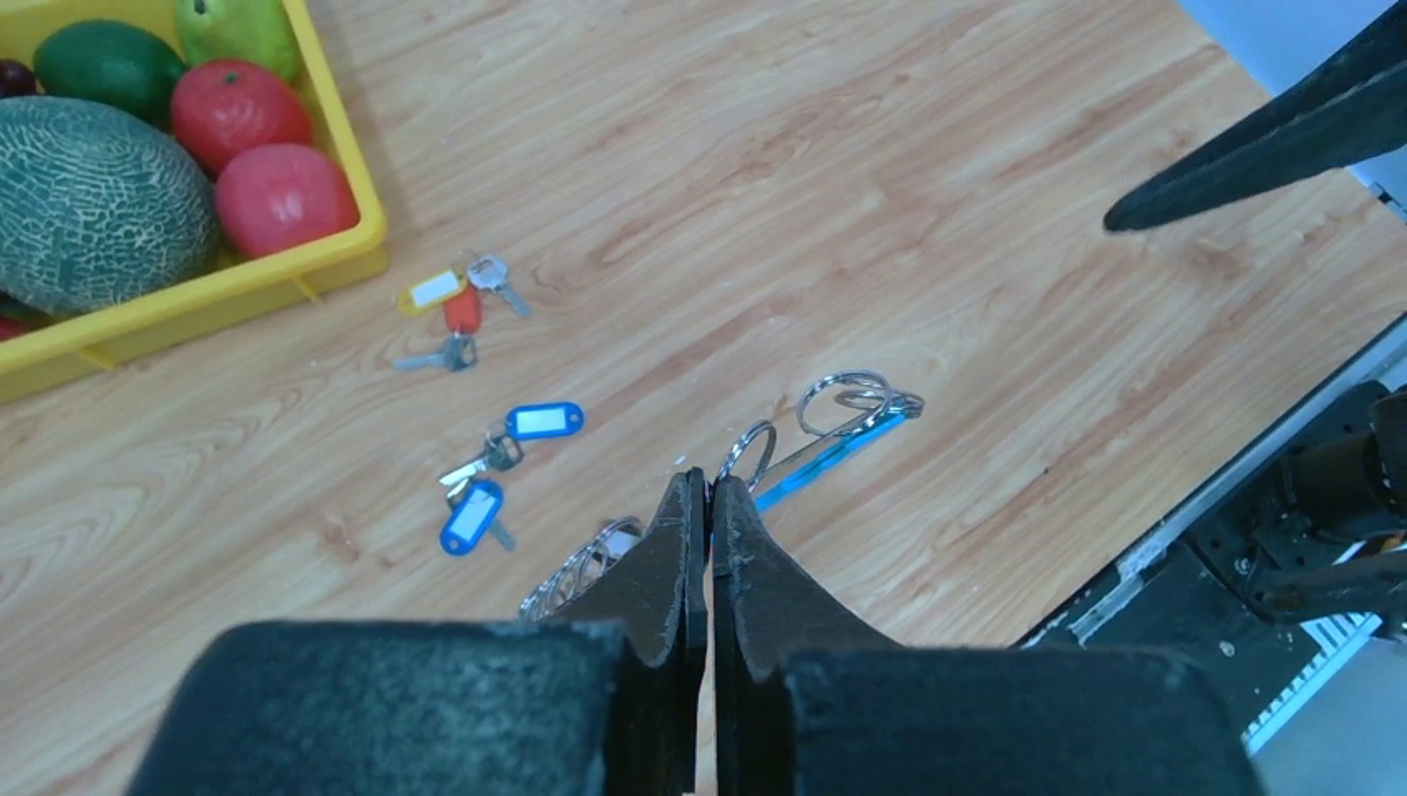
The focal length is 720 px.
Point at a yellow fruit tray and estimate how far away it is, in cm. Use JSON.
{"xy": [80, 347], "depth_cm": 40.2}
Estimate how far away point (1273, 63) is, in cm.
62.0
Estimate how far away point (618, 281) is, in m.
0.49
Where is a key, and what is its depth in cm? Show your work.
Pixel: (457, 355)
Opposite edges: (402, 371), (474, 347)
Size in pixels = sqrt((474 - 402)^2 + (371 - 347)^2) = 76 px
True size: about 4.8 cm
Depth = focal length * true size / size in pixels = 720 * 4.8 / 76 = 45.5 cm
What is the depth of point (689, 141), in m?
0.53
